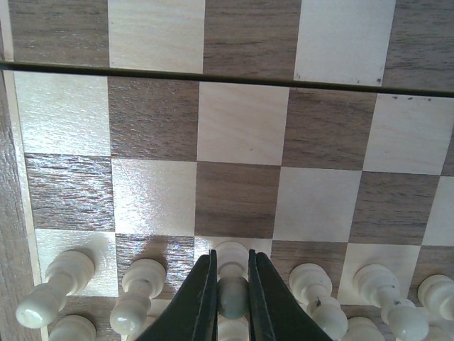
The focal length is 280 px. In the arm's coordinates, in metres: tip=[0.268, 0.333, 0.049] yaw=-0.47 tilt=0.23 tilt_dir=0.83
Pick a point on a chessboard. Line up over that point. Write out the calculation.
Chessboard: pixel (159, 170)
Where the gripper would land: (232, 268)
Gap right in the image: about -0.025 m
Gap up in the image: about 0.032 m
Image right, in the arm's axes = (cos(yaw), sin(yaw)) = (cos(-0.47), sin(-0.47)) = (0.892, -0.453)
Image up, in the arm's axes = (-sin(yaw), cos(yaw)) = (0.453, 0.892)
Move = gap right * image right + gap up * image up = -0.025 * (0.892, -0.453) + 0.032 * (0.453, 0.892) = (-0.008, 0.040) m
Target = tip + move = (0.268, 0.333) + (-0.008, 0.040) = (0.260, 0.373) m
Distance to move = sqrt((-0.008)^2 + 0.040^2) = 0.041 m
Lined up to begin with (within 0.02 m)? 0.041 >= 0.02, so no
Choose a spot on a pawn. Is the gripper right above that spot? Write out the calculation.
Pawn: pixel (69, 273)
Where the gripper would land: (232, 268)
Gap right in the image: about -0.059 m
Gap up in the image: about -0.004 m
Image right, in the arm's axes = (cos(yaw), sin(yaw)) = (cos(-0.47), sin(-0.47)) = (0.892, -0.453)
Image up, in the arm's axes = (-sin(yaw), cos(yaw)) = (0.453, 0.892)
Move = gap right * image right + gap up * image up = -0.059 * (0.892, -0.453) + (-0.004) * (0.453, 0.892) = (-0.054, 0.023) m
Target = tip + move = (0.268, 0.333) + (-0.054, 0.023) = (0.214, 0.356) m
Distance to move = sqrt((-0.054)^2 + 0.023^2) = 0.059 m
Lined up (within 0.02 m)? 0.059 >= 0.02, so no
